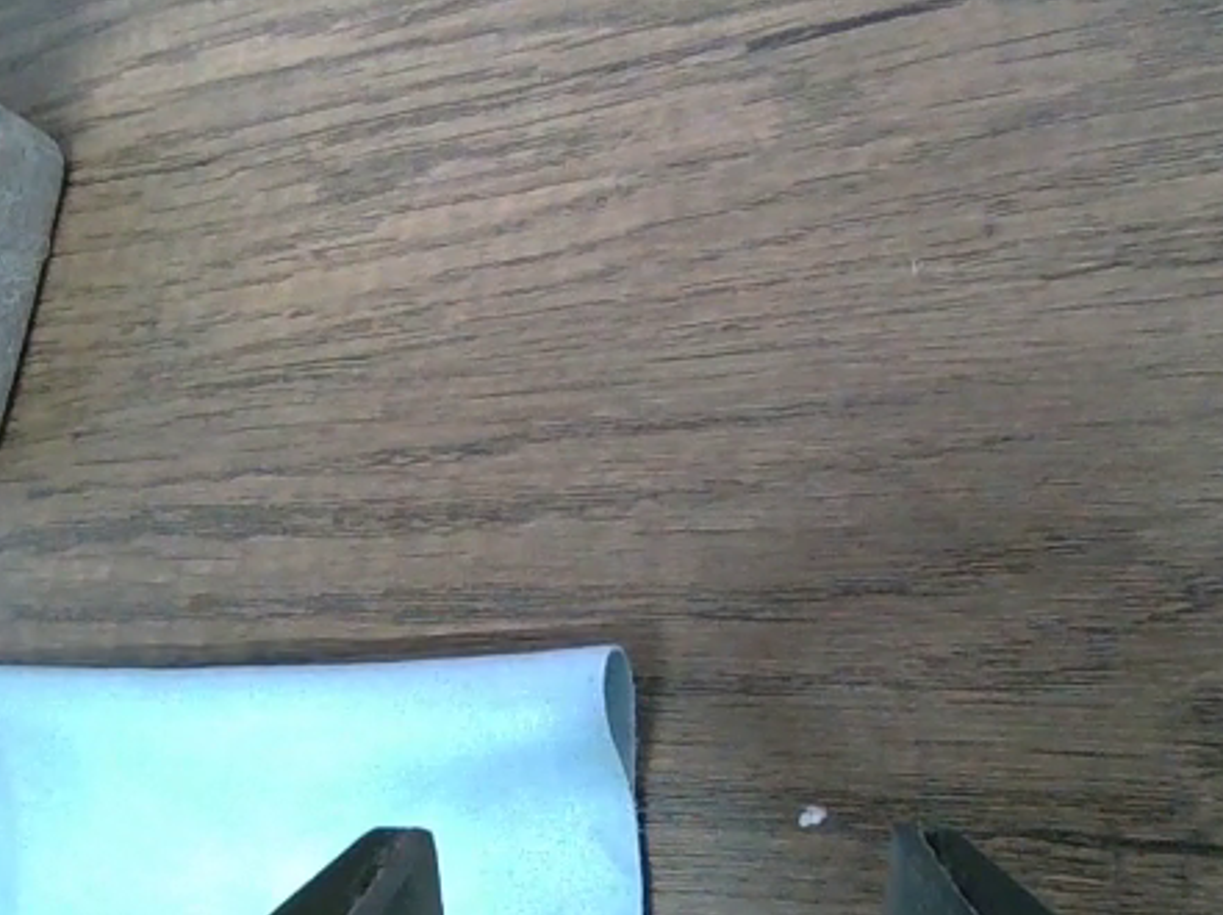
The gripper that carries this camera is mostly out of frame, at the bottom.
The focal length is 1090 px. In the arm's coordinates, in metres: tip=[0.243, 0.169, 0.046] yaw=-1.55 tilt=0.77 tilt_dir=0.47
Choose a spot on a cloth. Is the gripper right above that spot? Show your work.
Cloth: pixel (90, 824)
Where the gripper would land: (776, 864)
Gap right in the image ≈ -0.109 m
Gap up in the image ≈ 0.001 m
Image right, in the arm's axes = (cos(yaw), sin(yaw)) = (cos(-1.55), sin(-1.55)) = (0.021, -1.000)
Image up, in the arm's axes = (-sin(yaw), cos(yaw)) = (1.000, 0.021)
Move = gap right × image right + gap up × image up = -0.109 × (0.021, -1.000) + 0.001 × (1.000, 0.021) = (-0.001, 0.109) m
Target = tip + move = (0.243, 0.169) + (-0.001, 0.109) = (0.242, 0.278) m
Length of the move = √((-0.001)² + 0.109²) = 0.109 m
Lined up (within 0.02 m)? 0.109 ≥ 0.02, so no
